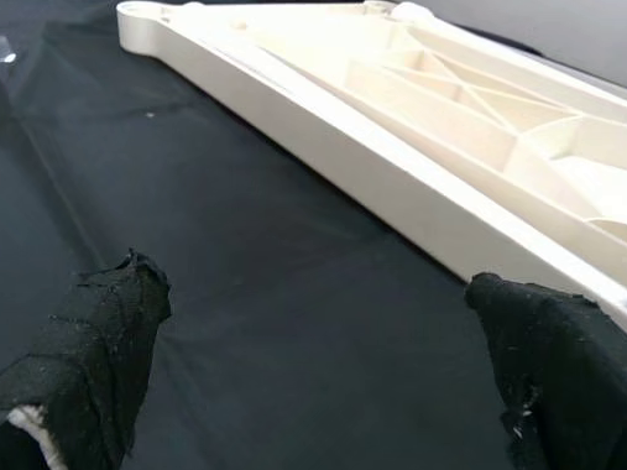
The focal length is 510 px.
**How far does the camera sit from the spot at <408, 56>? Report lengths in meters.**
Around 0.483 meters.

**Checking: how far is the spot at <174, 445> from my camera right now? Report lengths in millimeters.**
Looks like 165 millimeters.

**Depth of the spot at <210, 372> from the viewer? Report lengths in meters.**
It's 0.191 meters away.

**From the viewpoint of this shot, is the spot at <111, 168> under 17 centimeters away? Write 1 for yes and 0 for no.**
0

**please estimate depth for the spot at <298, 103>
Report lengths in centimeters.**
About 31.5 centimeters from the camera.

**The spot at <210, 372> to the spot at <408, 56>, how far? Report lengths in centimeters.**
~39.1 centimeters

